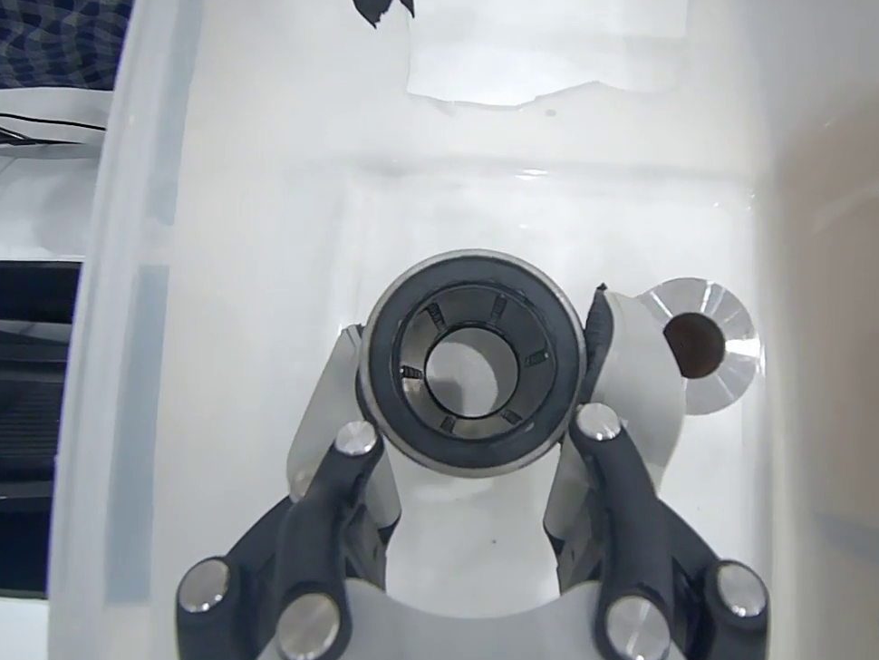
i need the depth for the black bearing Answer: That's 10.6 centimetres.
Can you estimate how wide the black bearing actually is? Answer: Best guess: 5.3 centimetres.
